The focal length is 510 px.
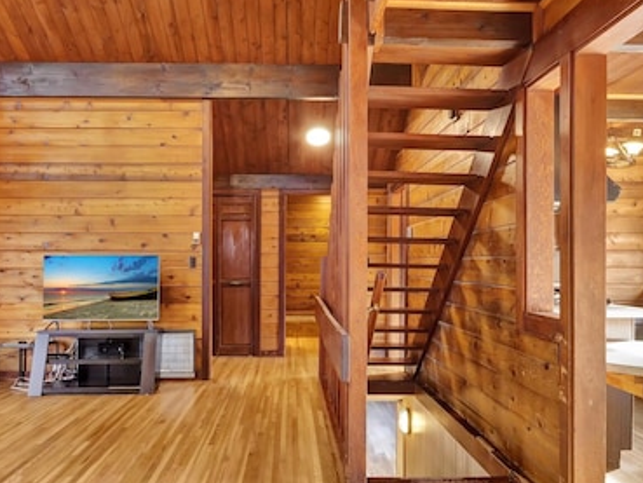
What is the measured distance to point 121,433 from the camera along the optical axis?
3.50 m

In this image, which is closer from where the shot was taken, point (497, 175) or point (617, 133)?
point (497, 175)

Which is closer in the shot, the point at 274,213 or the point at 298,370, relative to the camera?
the point at 298,370

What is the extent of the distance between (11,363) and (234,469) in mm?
3539

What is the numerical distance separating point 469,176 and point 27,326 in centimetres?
457

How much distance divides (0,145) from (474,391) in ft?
16.9

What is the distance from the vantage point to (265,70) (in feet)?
17.7

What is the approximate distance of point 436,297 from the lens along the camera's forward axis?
14.0 ft

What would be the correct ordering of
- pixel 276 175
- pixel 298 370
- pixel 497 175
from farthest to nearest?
1. pixel 276 175
2. pixel 298 370
3. pixel 497 175

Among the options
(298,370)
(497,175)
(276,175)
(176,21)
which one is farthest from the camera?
(276,175)

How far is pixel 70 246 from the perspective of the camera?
5.22 metres

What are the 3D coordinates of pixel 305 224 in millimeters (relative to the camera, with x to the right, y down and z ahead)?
(-317, -319, 9881)

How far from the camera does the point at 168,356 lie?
5.21m

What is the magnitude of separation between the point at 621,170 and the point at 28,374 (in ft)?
21.8

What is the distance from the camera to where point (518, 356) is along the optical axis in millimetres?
2881

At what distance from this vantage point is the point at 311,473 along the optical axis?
111 inches

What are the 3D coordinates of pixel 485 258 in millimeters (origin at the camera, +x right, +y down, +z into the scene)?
(1093, 124, 3456)

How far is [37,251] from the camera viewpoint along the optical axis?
5.19 meters

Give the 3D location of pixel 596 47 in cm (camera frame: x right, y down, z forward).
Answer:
(118, -82, 228)

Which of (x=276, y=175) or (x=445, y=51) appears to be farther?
(x=276, y=175)

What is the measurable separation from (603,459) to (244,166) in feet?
18.7

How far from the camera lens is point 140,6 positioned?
4.79m

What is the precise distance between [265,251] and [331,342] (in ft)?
13.3
